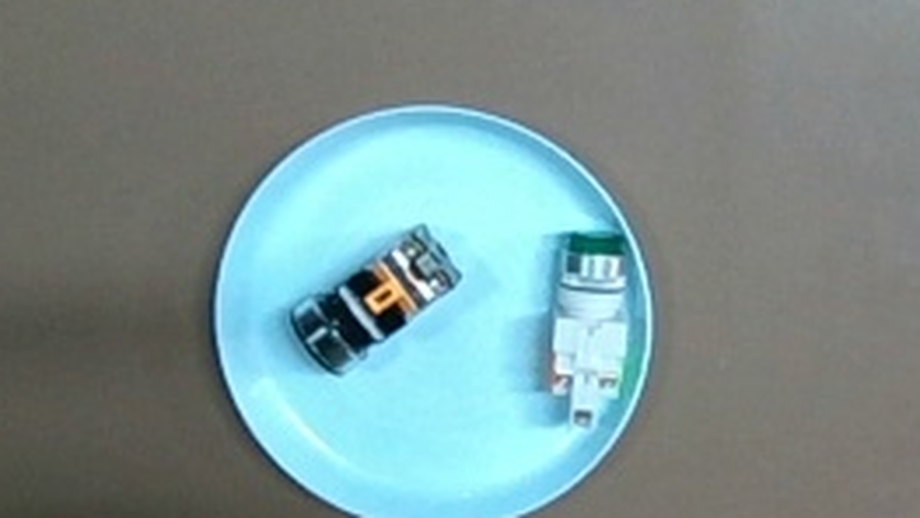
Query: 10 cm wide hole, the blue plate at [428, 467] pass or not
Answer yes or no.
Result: No
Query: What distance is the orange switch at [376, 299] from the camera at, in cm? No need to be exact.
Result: The orange switch at [376, 299] sits about 56 cm away.
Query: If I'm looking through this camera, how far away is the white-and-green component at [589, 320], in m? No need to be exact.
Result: It's 0.57 m away.
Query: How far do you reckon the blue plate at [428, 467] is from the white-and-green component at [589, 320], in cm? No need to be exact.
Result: It comes to 11 cm.
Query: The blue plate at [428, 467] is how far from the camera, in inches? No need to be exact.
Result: The camera is 24 in from the blue plate at [428, 467].
